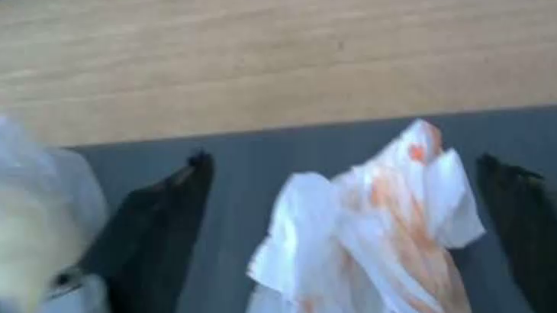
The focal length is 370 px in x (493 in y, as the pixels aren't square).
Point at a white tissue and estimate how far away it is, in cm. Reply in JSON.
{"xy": [354, 262], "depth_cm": 11.9}
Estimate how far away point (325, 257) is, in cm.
11.9
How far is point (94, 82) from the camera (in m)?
0.21
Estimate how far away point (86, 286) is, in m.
0.07
